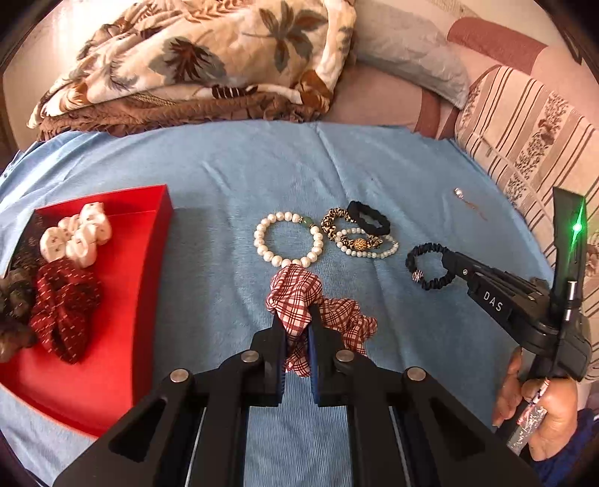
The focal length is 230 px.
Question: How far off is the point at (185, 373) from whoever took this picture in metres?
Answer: 0.066 m, roughly.

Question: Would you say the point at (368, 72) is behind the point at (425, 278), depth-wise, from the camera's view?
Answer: yes

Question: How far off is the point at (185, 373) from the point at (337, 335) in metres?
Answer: Roughly 0.063 m in a straight line.

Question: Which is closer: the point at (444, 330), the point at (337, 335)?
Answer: the point at (337, 335)

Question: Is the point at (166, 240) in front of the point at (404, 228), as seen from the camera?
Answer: yes

